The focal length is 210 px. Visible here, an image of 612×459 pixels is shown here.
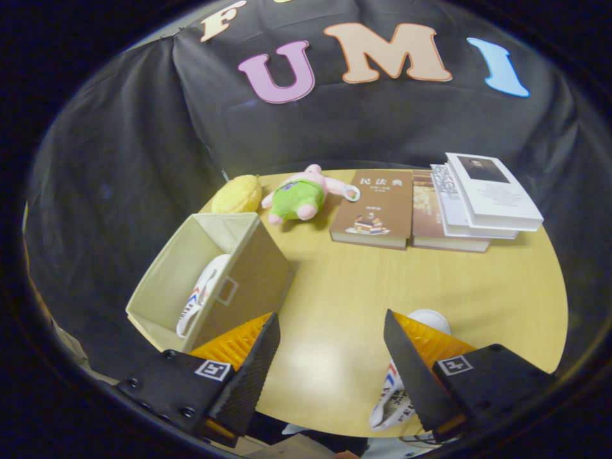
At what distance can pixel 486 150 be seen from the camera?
468mm

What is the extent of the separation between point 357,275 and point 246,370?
0.33m

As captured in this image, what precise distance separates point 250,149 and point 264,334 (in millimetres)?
940

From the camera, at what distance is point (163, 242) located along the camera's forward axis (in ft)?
2.62

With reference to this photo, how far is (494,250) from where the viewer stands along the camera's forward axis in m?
0.30

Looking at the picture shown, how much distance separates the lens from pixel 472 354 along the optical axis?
0.05 meters

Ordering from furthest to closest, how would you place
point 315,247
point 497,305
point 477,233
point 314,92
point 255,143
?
1. point 255,143
2. point 314,92
3. point 315,247
4. point 477,233
5. point 497,305

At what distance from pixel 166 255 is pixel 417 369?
1.439ft

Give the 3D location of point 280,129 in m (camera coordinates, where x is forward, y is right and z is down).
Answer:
(0.756, -0.117, -0.465)

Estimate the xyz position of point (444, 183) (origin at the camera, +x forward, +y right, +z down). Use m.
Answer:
(0.393, 0.312, -0.125)

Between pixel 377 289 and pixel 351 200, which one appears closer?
pixel 377 289

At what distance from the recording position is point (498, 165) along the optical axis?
13.54 inches

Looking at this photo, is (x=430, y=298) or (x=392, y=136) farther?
(x=392, y=136)

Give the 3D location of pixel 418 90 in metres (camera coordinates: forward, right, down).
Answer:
(0.448, 0.332, -0.522)

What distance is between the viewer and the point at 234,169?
99.8 centimetres

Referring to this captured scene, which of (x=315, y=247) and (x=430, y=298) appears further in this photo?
(x=315, y=247)

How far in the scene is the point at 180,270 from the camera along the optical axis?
0.38 meters

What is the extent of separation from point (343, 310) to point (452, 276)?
0.692 feet

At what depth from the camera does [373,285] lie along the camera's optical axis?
34.7 centimetres

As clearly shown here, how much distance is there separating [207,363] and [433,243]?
0.41m

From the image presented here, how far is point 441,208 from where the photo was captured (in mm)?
369

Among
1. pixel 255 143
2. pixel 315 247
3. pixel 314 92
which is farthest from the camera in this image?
pixel 255 143

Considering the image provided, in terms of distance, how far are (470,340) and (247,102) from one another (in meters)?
1.08
